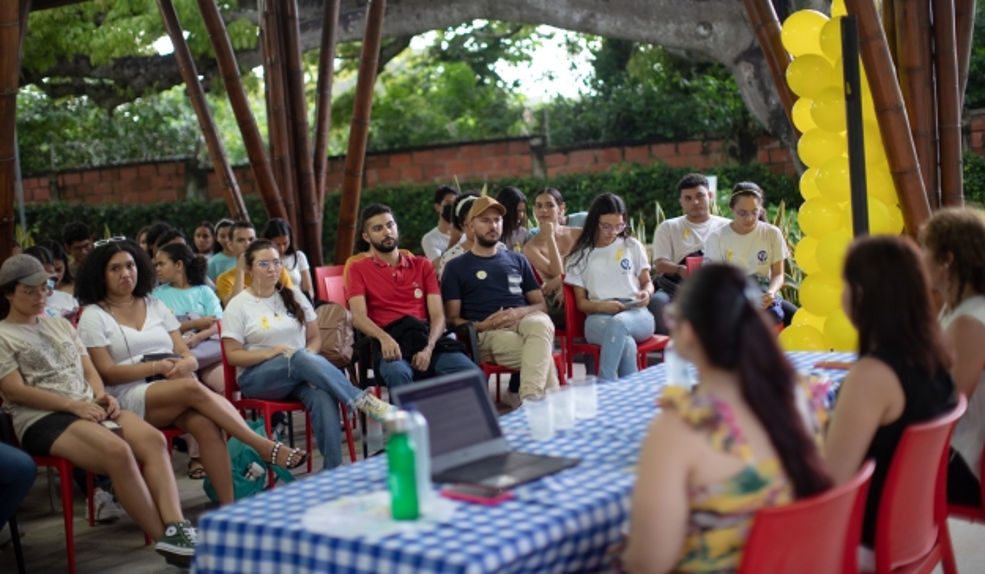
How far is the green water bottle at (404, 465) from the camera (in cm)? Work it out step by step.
Endpoints: (398, 410), (405, 520)
Actual size ≈ 22.0 cm
Apparent size = √((405 - 398)² + (520 - 410)²) = 110 px
Focal length ≈ 1070 px
Depth = focal length · actual size / apparent size = 1070 · 22.0 / 110 = 214.0 cm
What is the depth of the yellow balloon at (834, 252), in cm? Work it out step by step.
Endpoints: (841, 228), (827, 274)
Actual size ≈ 21.1 cm
Apparent size = √((841 - 827)² + (274 - 228)²) = 48 px
Depth = focal length · actual size / apparent size = 1070 · 21.1 / 48 = 470.4 cm
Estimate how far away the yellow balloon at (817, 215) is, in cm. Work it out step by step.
Endpoints: (797, 217), (841, 217)
Actual size ≈ 20.1 cm
Apparent size = 841 - 797 = 44 px
Depth = focal length · actual size / apparent size = 1070 · 20.1 / 44 = 488.8 cm
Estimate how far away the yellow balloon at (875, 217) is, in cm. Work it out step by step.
Endpoints: (840, 216), (891, 216)
Actual size ≈ 21.6 cm
Apparent size = 891 - 840 = 51 px
Depth = focal length · actual size / apparent size = 1070 · 21.6 / 51 = 453.2 cm
